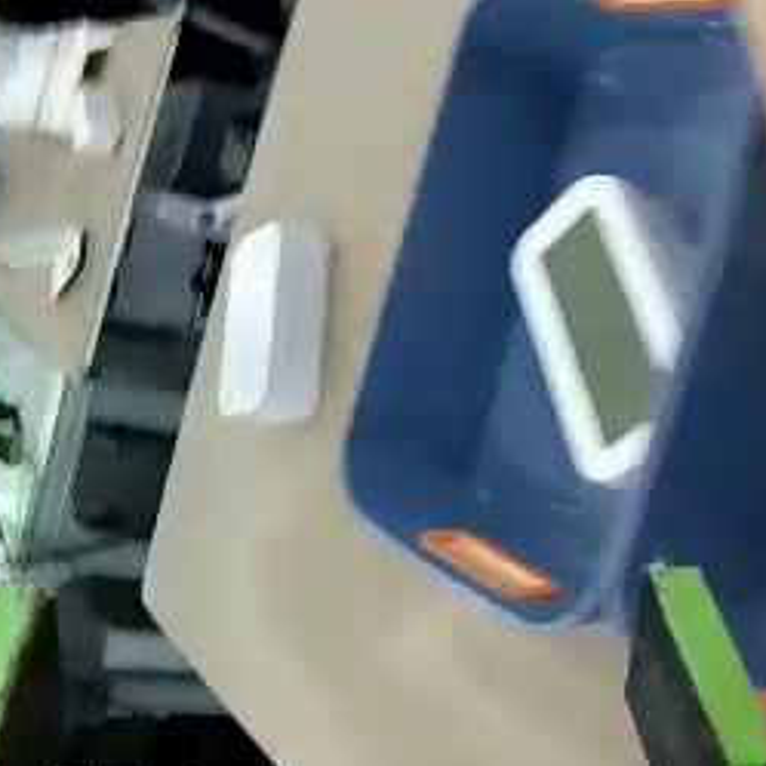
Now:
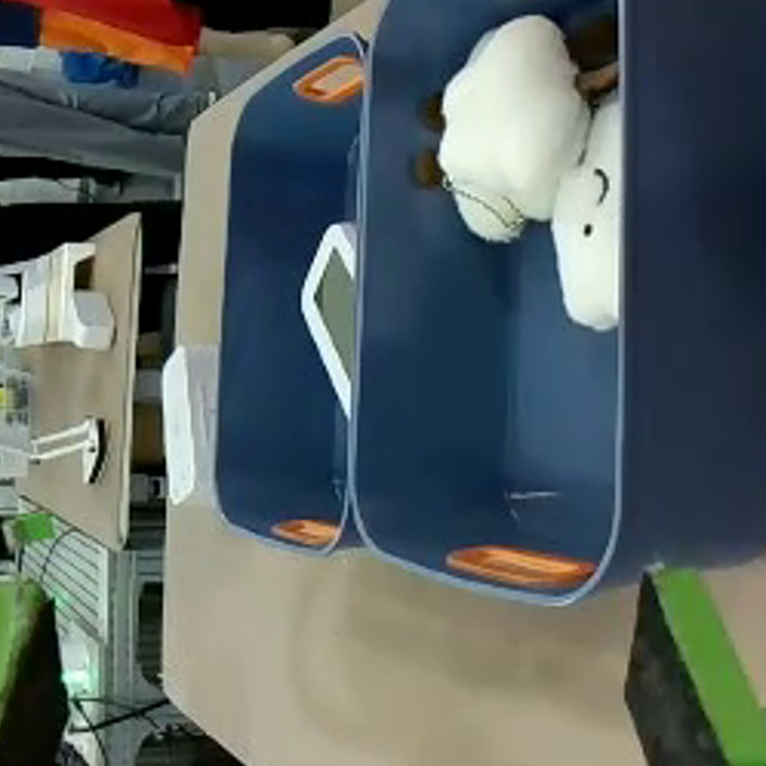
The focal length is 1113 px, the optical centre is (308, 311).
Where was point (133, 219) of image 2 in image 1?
[169, 24]
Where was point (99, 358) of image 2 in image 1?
[96, 164]
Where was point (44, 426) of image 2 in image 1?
[12, 217]
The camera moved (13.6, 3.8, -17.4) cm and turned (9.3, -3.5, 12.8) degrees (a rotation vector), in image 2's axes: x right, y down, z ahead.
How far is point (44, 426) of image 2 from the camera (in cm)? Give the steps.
In image 1: (12, 217)
Lens distortion: too large to triangulate
Depth by eye ≈ 259.2 cm
